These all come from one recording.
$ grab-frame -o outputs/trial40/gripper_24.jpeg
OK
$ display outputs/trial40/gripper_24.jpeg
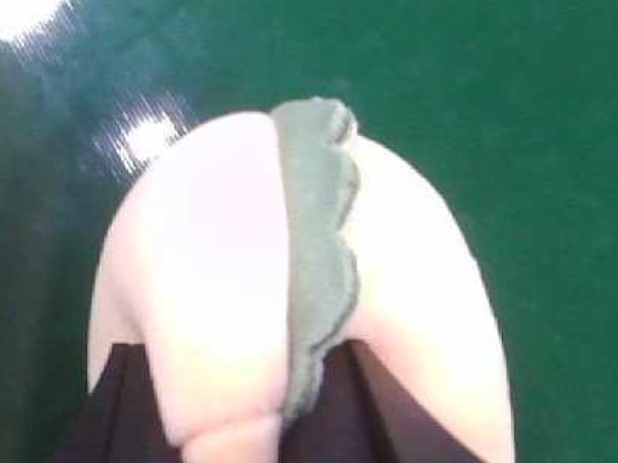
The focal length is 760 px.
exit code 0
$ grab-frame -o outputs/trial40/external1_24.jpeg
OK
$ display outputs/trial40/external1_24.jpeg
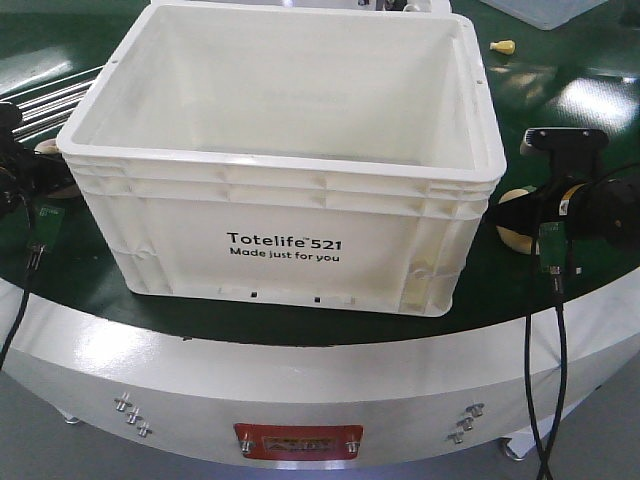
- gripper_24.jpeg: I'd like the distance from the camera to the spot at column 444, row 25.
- The distance from the camera to the spot at column 444, row 25 is 0.191 meters.
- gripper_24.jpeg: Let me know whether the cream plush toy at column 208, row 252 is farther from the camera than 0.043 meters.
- yes
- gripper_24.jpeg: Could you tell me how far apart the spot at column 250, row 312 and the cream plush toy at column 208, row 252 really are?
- Between the spot at column 250, row 312 and the cream plush toy at column 208, row 252, the distance is 0.011 meters.
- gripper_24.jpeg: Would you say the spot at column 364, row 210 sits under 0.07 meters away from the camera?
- no
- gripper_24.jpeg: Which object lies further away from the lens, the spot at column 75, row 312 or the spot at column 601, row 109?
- When the spot at column 75, row 312 and the spot at column 601, row 109 are compared by camera distance, the farther is the spot at column 601, row 109.
